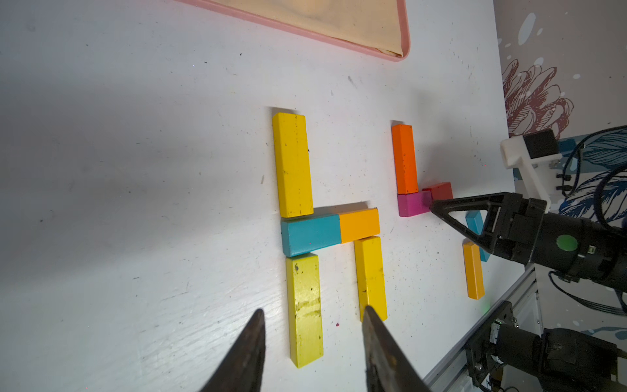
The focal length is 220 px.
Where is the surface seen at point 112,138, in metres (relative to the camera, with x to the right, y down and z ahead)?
(-0.133, -0.033, 0.147)

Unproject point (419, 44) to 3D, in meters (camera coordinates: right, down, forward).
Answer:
(0.178, -0.227, 0.362)

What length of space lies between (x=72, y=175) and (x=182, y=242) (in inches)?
2.91

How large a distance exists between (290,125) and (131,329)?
0.184 m

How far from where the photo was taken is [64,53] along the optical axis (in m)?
0.137

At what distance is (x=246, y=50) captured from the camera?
0.657 ft

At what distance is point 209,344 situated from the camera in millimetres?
170

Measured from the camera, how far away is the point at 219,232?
0.179 m

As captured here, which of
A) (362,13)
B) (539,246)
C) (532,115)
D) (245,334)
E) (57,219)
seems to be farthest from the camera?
(532,115)

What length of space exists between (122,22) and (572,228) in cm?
42.6

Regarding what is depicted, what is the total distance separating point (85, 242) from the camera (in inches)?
5.37

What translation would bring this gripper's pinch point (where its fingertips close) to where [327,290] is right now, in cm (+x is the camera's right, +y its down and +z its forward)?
(1.6, 4.7, 13.7)

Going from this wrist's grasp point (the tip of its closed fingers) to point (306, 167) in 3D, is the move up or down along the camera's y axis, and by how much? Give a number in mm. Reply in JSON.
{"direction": "up", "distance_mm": 72}

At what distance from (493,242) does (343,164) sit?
18.0 centimetres

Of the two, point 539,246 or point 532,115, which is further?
point 532,115

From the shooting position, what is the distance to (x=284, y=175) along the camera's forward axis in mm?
199

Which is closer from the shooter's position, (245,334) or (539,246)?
(245,334)

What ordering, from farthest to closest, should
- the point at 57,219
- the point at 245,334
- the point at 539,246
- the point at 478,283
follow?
the point at 478,283
the point at 539,246
the point at 57,219
the point at 245,334

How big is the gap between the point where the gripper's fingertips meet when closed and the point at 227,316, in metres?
0.116

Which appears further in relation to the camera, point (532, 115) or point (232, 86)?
point (532, 115)

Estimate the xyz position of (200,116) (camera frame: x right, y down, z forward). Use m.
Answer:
(-0.090, -0.057, 0.176)

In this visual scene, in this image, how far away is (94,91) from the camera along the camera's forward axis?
0.143 meters

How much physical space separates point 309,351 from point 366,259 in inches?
4.04

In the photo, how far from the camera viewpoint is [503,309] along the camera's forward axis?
1.475ft

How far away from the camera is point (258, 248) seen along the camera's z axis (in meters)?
0.195

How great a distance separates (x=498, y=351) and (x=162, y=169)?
0.584 metres

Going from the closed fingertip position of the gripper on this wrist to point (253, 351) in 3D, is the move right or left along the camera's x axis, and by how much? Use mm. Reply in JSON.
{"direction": "left", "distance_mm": 20}
